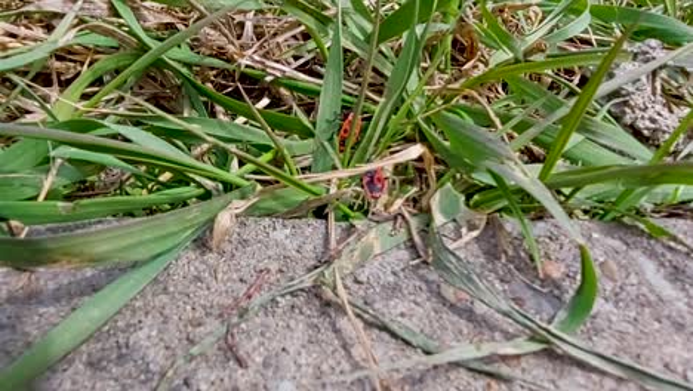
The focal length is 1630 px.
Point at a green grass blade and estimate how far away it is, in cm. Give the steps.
Pixel: (579, 110)
Edge pixels: (539, 178), (624, 34)
Span in pixels = √((624 - 539)² + (178 - 34)²) = 167 px
Real span ≈ 5.0 cm
Distance from the camera = focal length · real span / span in pixels = 1630 · 5.0 / 167 = 48.8 cm
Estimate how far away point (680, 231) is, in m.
0.52
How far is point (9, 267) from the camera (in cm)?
48.7
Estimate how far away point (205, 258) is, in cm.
49.8
